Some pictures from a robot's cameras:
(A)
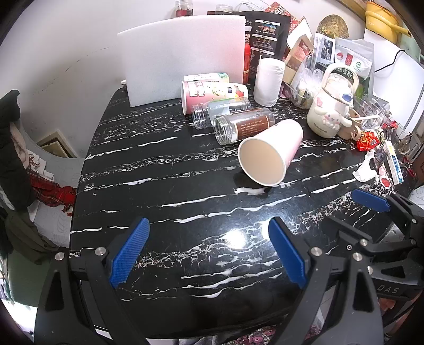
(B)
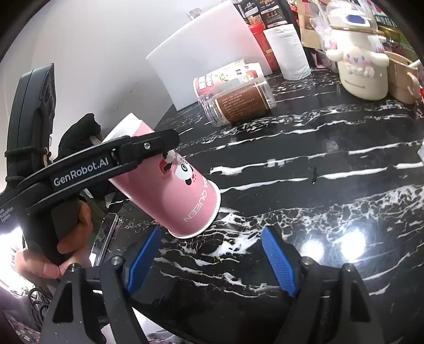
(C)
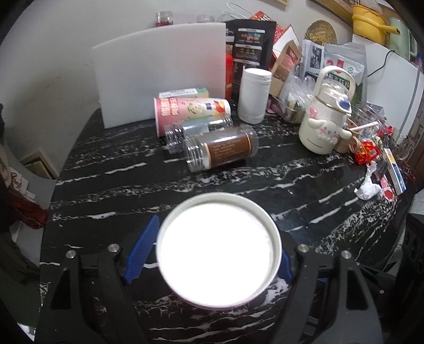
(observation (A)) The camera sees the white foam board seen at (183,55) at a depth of 0.365 metres.
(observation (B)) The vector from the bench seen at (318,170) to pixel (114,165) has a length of 0.184 metres.
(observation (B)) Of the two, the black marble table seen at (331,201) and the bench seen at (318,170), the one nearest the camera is the black marble table.
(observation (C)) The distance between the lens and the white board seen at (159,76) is 0.352 metres.
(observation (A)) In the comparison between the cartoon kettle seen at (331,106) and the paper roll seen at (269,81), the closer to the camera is the cartoon kettle.
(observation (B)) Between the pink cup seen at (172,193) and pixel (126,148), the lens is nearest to pixel (126,148).
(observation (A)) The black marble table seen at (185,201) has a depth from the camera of 0.265 metres.
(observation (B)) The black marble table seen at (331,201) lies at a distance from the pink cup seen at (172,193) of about 0.155 metres.
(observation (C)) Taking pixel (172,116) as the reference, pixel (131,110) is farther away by 0.083 metres.
